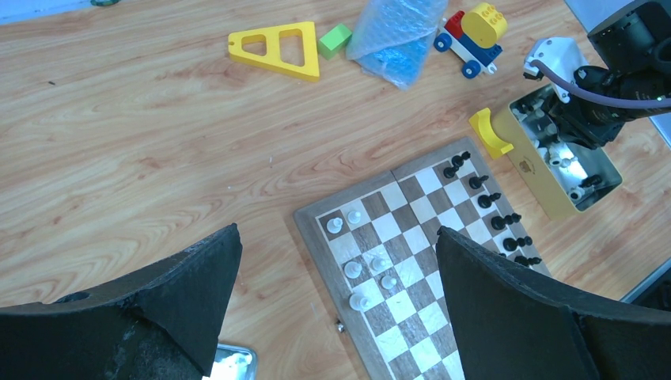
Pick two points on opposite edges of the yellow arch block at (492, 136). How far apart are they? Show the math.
Actual span ≈ 7.4 cm
Edge pixels: (477, 112), (503, 153)
Span in the image = √((503 − 477)² + (153 − 112)²) = 49 px
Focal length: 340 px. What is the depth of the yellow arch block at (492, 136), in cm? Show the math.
Depth = focal length × actual span ÷ span in the image = 340 × 7.4 ÷ 49 = 51.3 cm
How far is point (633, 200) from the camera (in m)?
0.57
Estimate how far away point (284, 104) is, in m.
0.48
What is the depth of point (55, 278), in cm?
36.2
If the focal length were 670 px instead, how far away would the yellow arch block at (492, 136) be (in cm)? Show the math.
Depth = focal length × actual span ÷ span in the image = 670 × 7.4 ÷ 49 = 101.2 cm
